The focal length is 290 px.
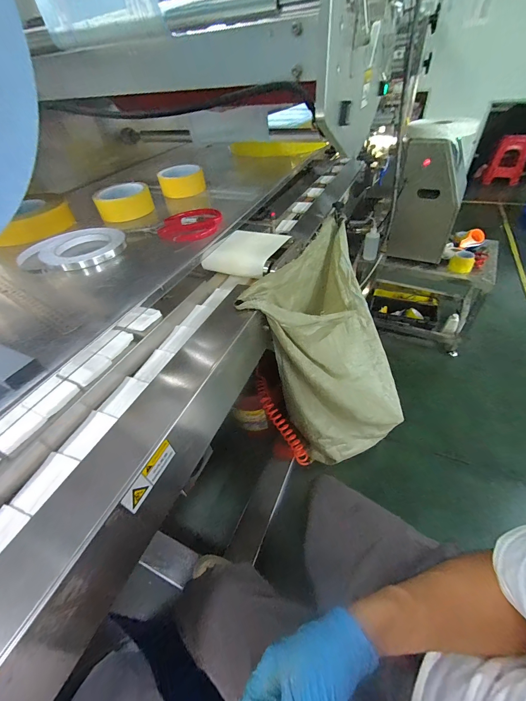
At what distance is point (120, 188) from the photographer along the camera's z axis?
0.528m

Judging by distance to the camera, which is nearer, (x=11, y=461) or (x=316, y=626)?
(x=316, y=626)

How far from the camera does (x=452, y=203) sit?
48.87 inches

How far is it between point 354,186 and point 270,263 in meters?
1.001

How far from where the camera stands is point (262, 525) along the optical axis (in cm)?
106.1

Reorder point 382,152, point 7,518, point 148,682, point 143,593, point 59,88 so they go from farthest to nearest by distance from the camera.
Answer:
point 382,152 → point 143,593 → point 148,682 → point 59,88 → point 7,518

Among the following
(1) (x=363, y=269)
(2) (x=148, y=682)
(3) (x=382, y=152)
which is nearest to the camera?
(2) (x=148, y=682)

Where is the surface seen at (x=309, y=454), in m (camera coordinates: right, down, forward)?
(0.205, 0.458, 1.277)

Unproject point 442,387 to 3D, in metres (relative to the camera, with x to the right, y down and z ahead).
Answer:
(0.994, 0.203, 1.614)

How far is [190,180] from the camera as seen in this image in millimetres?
590

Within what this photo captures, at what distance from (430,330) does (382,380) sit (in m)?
0.716

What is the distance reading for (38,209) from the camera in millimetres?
506

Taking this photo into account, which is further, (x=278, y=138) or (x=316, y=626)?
(x=278, y=138)

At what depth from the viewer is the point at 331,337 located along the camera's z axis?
122.0cm

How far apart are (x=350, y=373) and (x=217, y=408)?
1.864ft

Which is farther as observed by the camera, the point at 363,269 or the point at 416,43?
the point at 363,269

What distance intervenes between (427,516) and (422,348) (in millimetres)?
916

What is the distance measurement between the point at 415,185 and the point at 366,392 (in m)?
0.964

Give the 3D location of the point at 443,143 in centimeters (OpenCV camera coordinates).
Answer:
(69.9, -79.9, 112.5)

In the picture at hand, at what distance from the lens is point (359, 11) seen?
1.171 ft

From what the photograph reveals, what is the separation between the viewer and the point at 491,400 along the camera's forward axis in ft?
4.922

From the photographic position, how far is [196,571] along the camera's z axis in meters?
0.894

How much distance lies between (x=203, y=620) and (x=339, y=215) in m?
1.224
